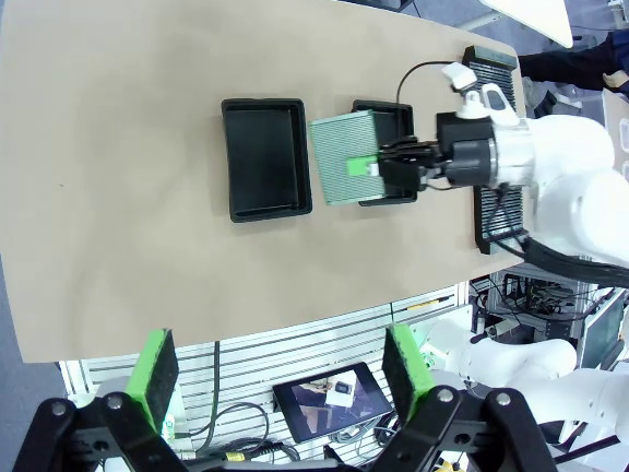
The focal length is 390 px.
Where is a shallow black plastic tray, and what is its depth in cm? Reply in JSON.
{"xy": [263, 128], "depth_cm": 63.3}
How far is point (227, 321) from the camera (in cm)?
63.2
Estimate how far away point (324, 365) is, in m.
0.871
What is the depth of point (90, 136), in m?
0.532
